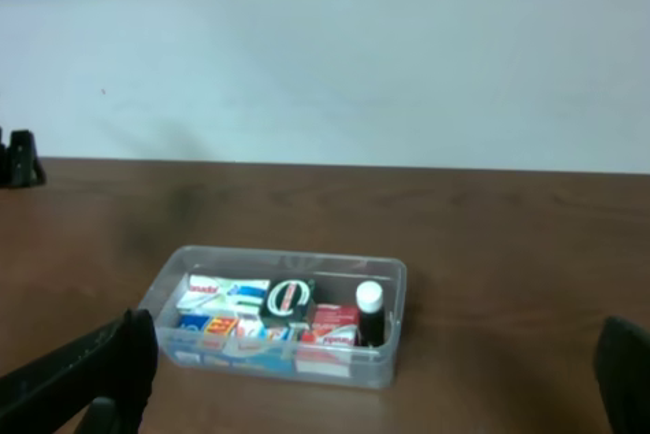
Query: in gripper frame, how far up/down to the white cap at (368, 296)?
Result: Down 24.6cm.
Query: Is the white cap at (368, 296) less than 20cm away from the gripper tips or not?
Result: No.
